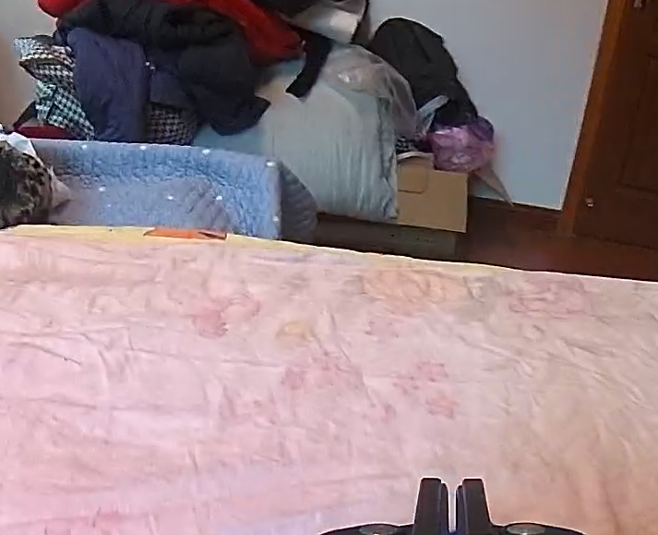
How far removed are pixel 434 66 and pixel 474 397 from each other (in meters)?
1.75

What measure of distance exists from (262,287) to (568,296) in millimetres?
289

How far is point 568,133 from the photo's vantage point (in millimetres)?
2317

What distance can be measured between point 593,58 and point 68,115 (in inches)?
66.69

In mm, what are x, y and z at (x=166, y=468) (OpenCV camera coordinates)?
(-98, 115, 385)

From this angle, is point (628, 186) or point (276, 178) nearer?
point (276, 178)

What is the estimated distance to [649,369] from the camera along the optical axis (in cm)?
52.0

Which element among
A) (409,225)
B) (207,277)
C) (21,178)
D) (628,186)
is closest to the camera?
(207,277)

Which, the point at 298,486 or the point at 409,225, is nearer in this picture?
the point at 298,486

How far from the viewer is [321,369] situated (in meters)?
0.50

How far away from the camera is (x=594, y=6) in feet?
6.97

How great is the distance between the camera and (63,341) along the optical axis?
0.49 metres

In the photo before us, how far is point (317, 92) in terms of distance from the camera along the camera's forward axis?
6.050ft

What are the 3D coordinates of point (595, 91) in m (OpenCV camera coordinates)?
(0.901, -0.628, 2.215)

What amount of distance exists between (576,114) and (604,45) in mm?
268

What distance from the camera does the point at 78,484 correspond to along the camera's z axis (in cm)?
36.3

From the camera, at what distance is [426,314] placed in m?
0.58

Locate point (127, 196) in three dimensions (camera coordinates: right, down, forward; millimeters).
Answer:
(-264, -94, 872)

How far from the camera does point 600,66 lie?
2.19 meters

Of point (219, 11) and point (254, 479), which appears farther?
point (219, 11)

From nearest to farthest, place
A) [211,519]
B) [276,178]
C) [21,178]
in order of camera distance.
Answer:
[211,519]
[21,178]
[276,178]

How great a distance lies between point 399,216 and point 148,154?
1.17 m

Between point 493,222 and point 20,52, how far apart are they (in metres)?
1.63
